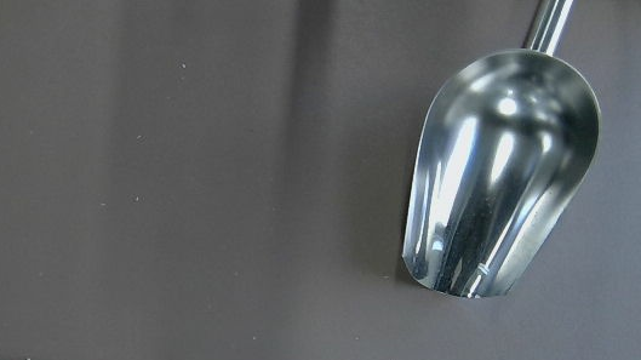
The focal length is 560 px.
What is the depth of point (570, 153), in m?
0.320
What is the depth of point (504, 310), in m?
0.355
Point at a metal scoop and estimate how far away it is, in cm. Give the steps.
Location: (511, 127)
Opposite edges: (439, 89), (583, 176)
Span in pixels = √((583 - 439)² + (176 - 89)²) = 168 px
Actual span ≈ 9.5 cm
Depth = focal length × actual span / span in pixels = 560 × 9.5 / 168 = 31.7 cm
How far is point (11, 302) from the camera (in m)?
0.387
